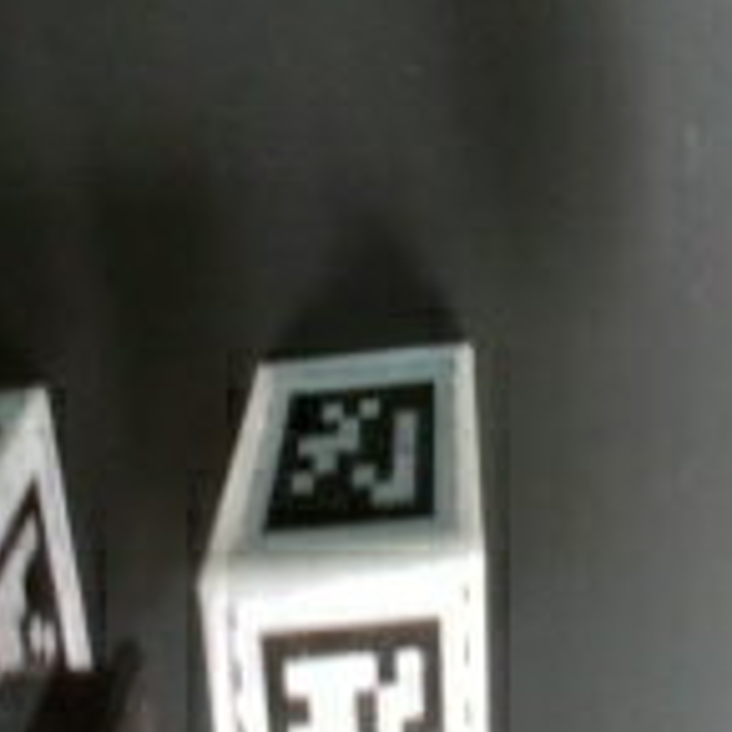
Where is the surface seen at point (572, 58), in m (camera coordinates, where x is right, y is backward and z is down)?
(0.027, -0.103, -0.023)

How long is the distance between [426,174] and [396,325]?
13 mm

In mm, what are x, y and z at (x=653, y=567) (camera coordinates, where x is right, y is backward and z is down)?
(44, -121, 18)

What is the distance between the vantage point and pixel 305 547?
0.298 ft

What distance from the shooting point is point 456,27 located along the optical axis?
10.3 cm

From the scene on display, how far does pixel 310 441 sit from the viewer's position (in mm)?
104

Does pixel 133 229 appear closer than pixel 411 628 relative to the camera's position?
No

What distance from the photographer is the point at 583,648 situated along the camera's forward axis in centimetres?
12.5

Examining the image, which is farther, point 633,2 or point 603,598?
point 603,598

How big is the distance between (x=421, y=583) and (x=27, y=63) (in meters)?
0.065

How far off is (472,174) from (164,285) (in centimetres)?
4.4

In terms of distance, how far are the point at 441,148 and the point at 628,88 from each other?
0.083 feet

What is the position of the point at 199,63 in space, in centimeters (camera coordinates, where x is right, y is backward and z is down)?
(-2.2, -10.6, -2.2)

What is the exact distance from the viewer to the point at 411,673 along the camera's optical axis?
0.090 metres

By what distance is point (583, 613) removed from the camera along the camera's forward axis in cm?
12.4

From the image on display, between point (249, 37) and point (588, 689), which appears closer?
point (249, 37)

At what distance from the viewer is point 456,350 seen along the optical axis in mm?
112

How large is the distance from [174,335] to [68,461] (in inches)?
0.79

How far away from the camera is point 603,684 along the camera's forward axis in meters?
0.127

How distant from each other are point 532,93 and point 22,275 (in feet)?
0.235

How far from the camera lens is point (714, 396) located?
0.371 ft
